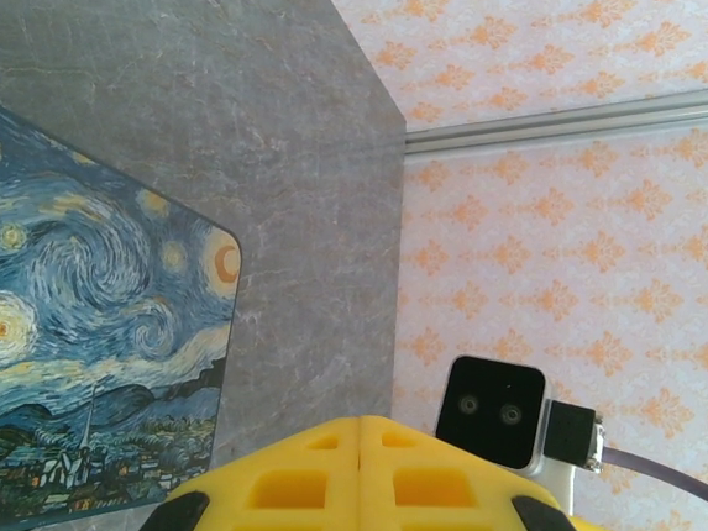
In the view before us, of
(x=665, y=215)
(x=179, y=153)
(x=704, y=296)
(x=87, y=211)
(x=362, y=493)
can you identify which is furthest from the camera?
(x=665, y=215)

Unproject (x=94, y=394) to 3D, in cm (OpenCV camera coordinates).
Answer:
(-9.6, 4.8, 17.9)

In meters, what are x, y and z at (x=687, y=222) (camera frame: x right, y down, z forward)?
(0.447, -0.057, 0.646)

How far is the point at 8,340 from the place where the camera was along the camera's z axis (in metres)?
0.151

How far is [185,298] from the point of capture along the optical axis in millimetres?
222

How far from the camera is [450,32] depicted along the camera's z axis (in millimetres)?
590

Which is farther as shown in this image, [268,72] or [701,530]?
[701,530]

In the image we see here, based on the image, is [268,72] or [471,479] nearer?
[471,479]

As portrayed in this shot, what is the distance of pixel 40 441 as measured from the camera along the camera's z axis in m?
0.159

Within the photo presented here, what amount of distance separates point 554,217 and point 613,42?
0.242 meters

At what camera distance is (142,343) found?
19.9 cm

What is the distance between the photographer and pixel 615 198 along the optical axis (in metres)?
0.691

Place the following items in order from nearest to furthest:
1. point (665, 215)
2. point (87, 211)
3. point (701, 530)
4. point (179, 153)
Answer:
point (87, 211) → point (179, 153) → point (701, 530) → point (665, 215)

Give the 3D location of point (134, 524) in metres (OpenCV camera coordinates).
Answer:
(-0.128, 0.151, 0.282)

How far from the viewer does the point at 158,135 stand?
307 millimetres

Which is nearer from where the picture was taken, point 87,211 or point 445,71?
point 87,211

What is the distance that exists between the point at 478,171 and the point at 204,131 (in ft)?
1.767

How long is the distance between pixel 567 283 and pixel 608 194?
0.142 meters

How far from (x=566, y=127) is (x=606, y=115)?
0.054 m

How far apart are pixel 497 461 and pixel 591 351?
539 mm

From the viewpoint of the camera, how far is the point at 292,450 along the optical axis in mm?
77

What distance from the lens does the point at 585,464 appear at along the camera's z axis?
0.178 m
